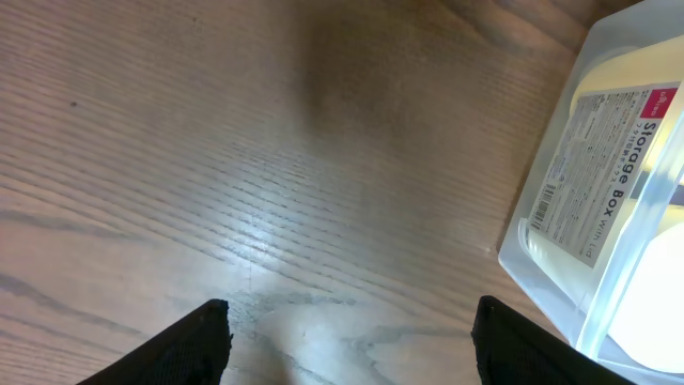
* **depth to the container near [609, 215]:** 14.3 cm
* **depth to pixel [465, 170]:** 22.3 cm
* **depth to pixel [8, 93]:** 19.4 cm
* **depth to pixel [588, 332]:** 14.2 cm
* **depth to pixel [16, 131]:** 19.9 cm
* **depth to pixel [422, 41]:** 20.2 cm
